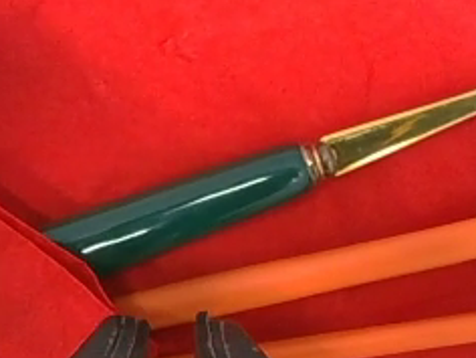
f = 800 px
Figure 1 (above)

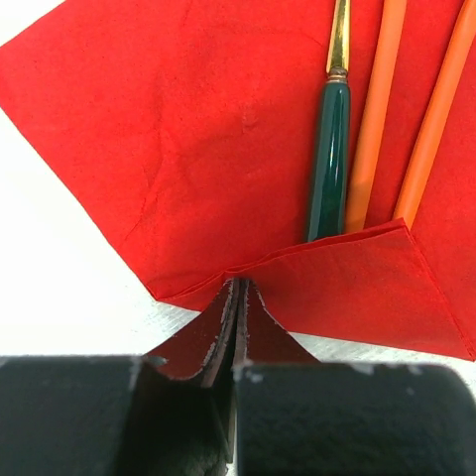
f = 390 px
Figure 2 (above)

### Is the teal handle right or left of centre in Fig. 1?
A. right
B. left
B. left

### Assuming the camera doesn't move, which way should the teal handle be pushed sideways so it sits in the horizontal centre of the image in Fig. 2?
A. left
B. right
A. left

